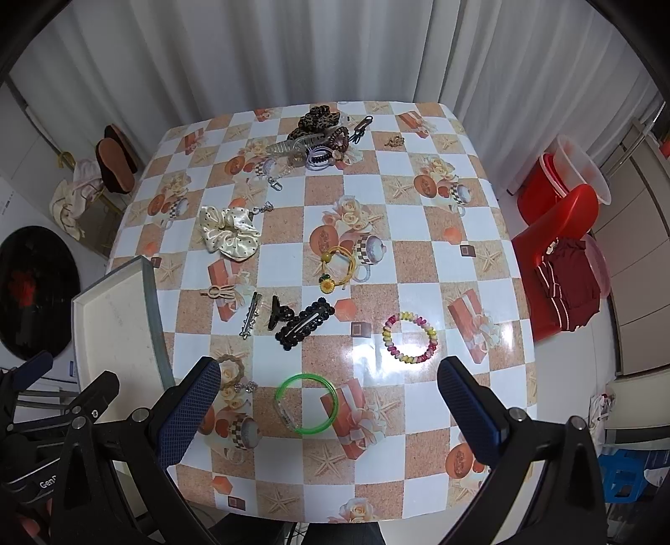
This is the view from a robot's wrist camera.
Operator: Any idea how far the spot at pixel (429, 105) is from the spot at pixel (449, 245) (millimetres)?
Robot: Roughly 403 millimetres in a straight line.
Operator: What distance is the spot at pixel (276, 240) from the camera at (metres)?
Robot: About 0.374 metres from the camera.
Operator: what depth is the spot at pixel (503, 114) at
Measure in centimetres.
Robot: Maybe 58.8 centimetres.
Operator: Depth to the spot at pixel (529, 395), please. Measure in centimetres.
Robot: It's roughly 26.8 centimetres from the lens.
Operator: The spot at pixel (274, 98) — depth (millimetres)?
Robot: Roughly 631 millimetres from the viewpoint.
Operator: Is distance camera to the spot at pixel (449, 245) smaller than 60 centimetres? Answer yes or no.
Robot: Yes.
